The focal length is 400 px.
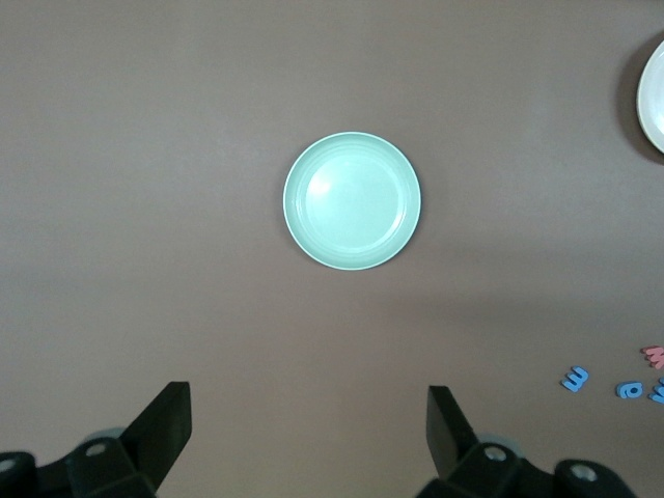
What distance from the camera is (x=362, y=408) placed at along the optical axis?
65.1 cm

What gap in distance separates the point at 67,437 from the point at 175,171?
0.492 metres

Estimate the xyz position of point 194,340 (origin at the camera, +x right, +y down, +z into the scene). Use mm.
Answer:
(-228, 142, 649)

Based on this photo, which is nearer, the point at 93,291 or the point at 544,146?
the point at 544,146

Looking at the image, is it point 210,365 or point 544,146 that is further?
point 210,365

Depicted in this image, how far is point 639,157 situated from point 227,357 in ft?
2.284

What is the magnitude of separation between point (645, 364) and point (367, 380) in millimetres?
435

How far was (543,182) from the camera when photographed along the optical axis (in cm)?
59.4

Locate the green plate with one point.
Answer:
(353,201)

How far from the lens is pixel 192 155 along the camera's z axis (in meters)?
0.612

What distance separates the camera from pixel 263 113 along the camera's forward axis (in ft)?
1.968

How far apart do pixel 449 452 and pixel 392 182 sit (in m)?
0.507

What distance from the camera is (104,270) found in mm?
641

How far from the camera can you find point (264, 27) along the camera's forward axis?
585mm

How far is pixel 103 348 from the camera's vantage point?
2.158ft

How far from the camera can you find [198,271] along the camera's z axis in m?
0.634

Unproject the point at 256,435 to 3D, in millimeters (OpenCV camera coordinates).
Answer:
(-130, 302, 666)

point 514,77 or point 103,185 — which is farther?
point 103,185
